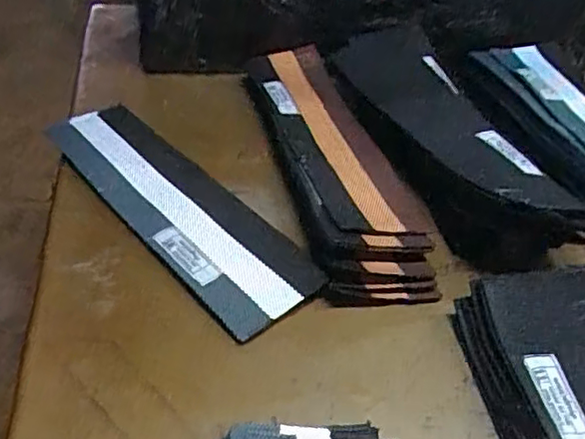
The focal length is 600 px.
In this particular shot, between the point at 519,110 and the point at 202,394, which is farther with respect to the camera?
the point at 519,110

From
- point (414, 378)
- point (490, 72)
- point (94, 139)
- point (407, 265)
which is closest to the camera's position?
point (414, 378)

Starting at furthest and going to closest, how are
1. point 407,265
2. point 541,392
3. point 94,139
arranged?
1. point 94,139
2. point 407,265
3. point 541,392

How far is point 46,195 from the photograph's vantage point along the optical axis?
5.596 feet

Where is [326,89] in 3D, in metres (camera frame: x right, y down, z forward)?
(0.035, -0.131, 0.606)

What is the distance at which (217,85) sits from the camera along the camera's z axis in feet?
2.036

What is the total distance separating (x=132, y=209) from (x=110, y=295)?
89mm

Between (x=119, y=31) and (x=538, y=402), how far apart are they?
677 mm

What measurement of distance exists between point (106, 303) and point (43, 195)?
1438 mm

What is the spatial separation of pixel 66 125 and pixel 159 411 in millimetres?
301

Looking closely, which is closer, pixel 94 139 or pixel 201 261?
pixel 201 261

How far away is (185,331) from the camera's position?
373mm

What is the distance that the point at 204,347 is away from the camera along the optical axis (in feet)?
1.192

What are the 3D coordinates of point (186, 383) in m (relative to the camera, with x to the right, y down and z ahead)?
(-0.061, 0.094, 0.344)

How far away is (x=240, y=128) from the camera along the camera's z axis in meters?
0.614

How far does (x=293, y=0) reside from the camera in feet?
2.122

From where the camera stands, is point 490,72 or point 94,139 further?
point 490,72

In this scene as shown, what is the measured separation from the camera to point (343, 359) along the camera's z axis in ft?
1.178

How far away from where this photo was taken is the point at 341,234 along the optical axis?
415mm

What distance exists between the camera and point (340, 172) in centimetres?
47.6

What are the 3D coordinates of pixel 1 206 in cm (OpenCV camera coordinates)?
(-80.5, -3.7, 167.1)

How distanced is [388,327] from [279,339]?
0.071 meters

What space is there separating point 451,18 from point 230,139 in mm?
270
